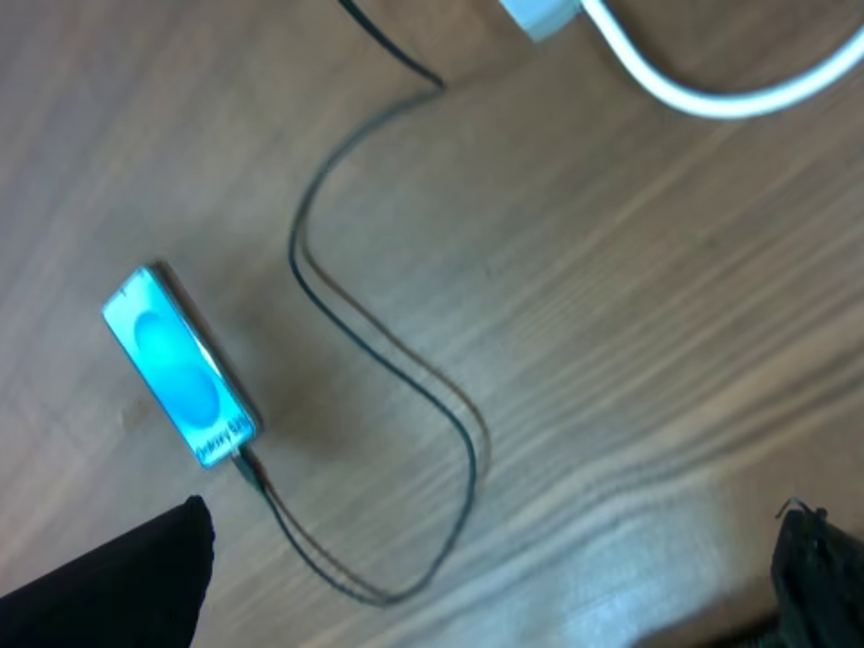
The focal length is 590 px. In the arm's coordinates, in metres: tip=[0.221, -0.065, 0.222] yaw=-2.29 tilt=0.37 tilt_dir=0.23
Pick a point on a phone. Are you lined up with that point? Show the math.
Phone: at (150, 314)
Where the gripper would land: (627, 299)
Offset right in the picture ~ -0.334 m
Offset up in the picture ~ -0.031 m
Picture right, in the arm's axes = (cos(yaw), sin(yaw)) = (cos(-2.29), sin(-2.29)) = (-0.659, -0.752)
Picture up, in the arm's axes = (-sin(yaw), cos(yaw)) = (0.752, -0.659)
Move = offset right * picture right + offset up * picture up = -0.334 * (-0.659, -0.752) + (-0.031) * (0.752, -0.659) = (0.197, 0.272) m
Goal = tip + move = (0.221, -0.065) + (0.197, 0.272) = (0.418, 0.207) m
Length of the move = sqrt(0.197**2 + 0.272**2) = 0.336 m
Lined up (within 0.02 m)? 0.336 >= 0.02, so no
